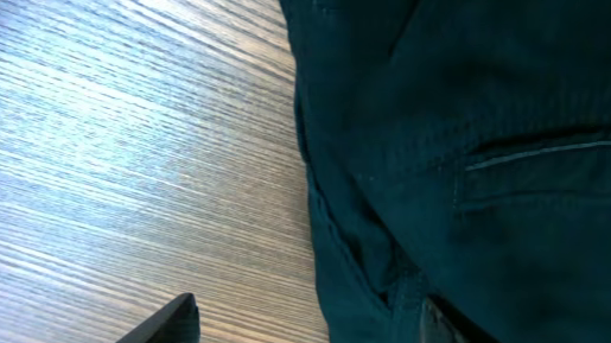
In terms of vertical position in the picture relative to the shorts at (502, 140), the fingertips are further down.
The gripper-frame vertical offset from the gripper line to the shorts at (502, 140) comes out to 2.7 centimetres up.
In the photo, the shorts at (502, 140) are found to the right of the gripper.
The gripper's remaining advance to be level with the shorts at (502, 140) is 4.8 centimetres.
